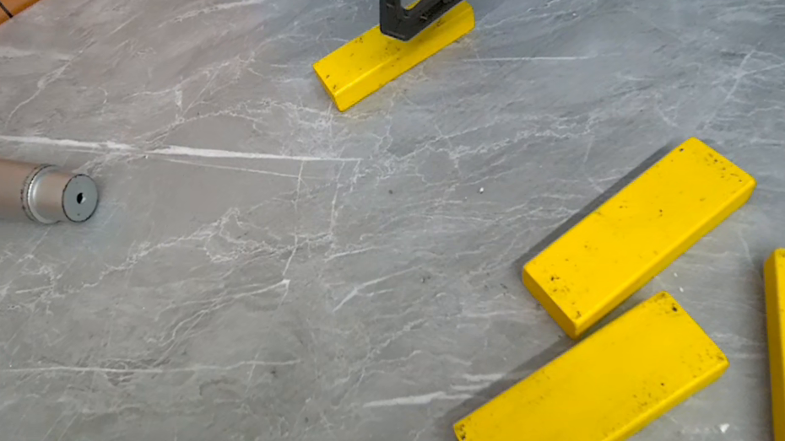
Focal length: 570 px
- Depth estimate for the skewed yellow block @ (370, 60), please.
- Roughly 12.2 in.
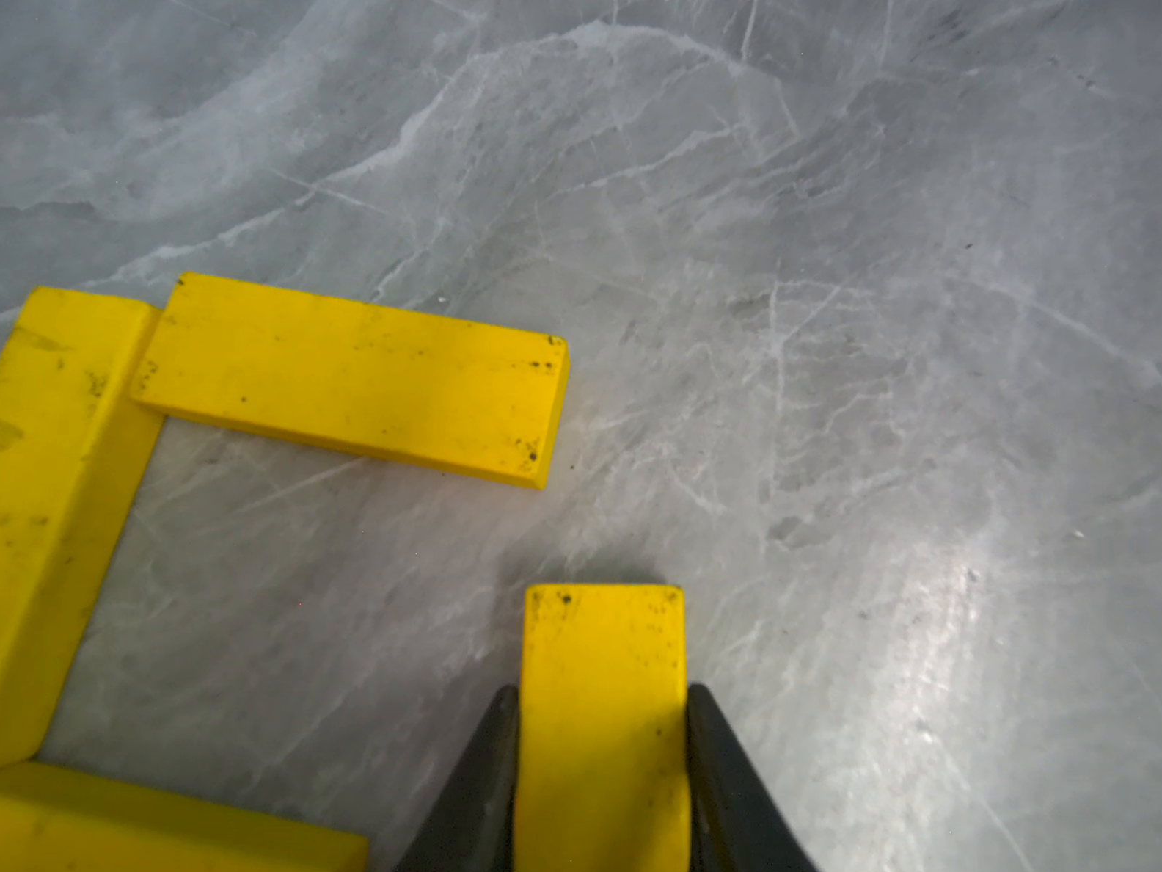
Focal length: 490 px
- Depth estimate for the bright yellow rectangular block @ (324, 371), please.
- Roughly 4.1 in.
